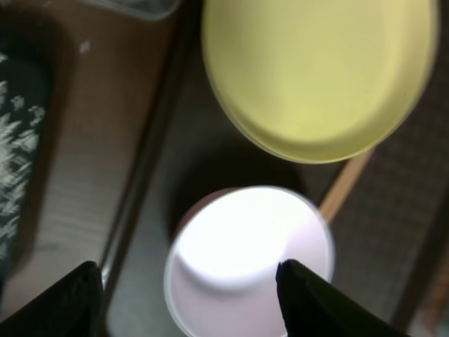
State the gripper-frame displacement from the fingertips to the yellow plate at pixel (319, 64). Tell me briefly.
Should be 104 mm right, 41 mm up and 180 mm forward.
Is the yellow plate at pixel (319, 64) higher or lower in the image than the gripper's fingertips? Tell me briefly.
The yellow plate at pixel (319, 64) is higher in the image.
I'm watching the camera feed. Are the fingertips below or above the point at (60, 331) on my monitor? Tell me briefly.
The fingertips appear above the point at (60, 331) in the picture.
